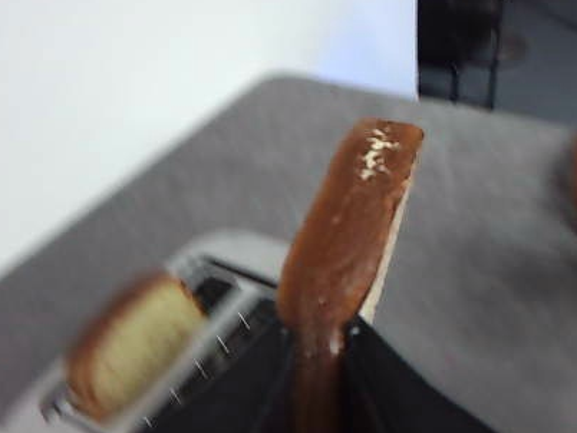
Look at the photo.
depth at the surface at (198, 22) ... 0.995 m
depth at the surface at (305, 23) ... 1.240 m
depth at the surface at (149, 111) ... 0.967 m
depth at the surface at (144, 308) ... 0.448 m
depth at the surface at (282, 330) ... 0.118 m
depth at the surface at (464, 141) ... 0.930 m
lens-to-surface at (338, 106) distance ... 1.053 m
